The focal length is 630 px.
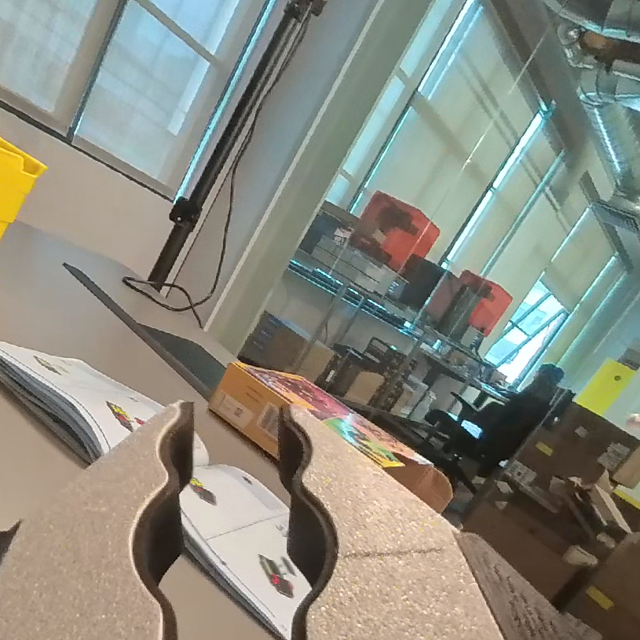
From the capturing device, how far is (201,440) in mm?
445

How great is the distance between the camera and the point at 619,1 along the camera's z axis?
12.693 feet

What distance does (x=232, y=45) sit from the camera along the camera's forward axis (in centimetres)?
366.9

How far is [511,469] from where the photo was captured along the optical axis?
392.6 cm

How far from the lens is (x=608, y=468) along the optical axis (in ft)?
12.405

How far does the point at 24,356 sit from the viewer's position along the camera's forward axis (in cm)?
36.5
